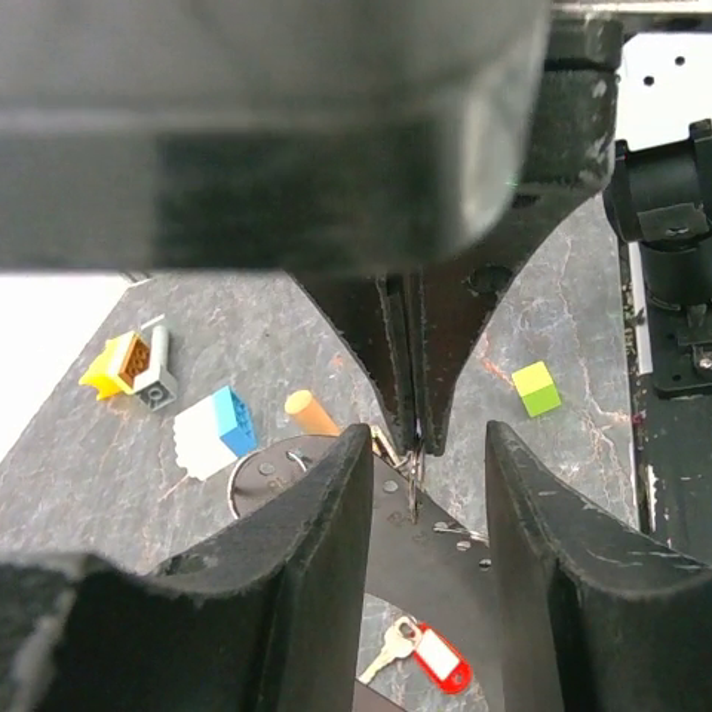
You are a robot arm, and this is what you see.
[request] find the forward offset of the red tag from the fingertips along the tool axis
A. 23 millimeters B. 97 millimeters C. 199 millimeters D. 47 millimeters
[reply] A
